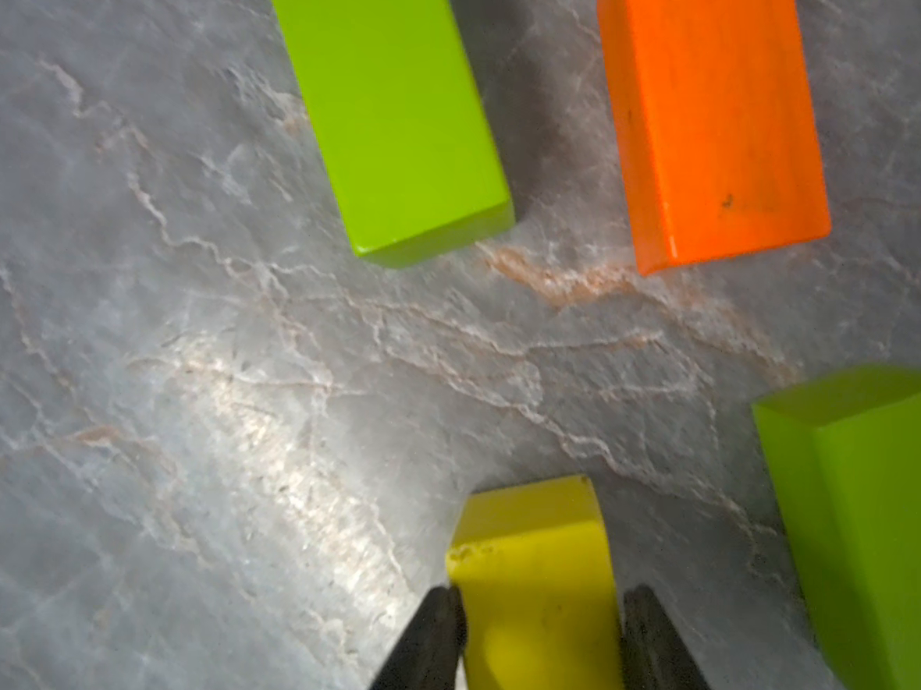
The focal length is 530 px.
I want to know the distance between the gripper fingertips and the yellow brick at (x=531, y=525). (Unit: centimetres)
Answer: 1.7 centimetres.
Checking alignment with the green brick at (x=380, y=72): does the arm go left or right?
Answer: Left.
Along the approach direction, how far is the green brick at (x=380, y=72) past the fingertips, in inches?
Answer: 1.5 inches.
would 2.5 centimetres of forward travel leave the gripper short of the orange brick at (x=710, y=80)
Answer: Yes.
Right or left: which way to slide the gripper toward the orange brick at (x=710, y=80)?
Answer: Right.
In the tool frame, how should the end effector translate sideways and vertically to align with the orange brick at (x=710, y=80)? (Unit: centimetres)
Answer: 3.1 centimetres right and 8.2 centimetres up.
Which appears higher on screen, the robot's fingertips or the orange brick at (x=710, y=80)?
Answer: The orange brick at (x=710, y=80).
